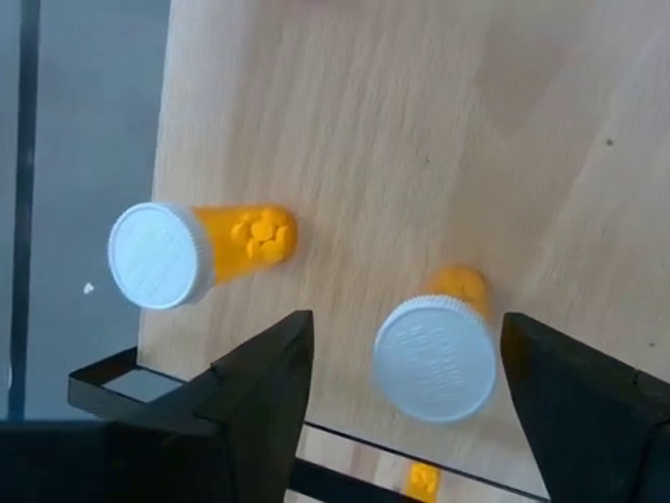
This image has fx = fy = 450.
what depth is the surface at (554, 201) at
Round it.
13 centimeters
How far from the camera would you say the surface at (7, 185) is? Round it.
127 centimeters
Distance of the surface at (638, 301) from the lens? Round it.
13 centimeters
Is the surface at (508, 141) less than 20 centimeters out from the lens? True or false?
true
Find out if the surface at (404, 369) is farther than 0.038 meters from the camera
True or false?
true
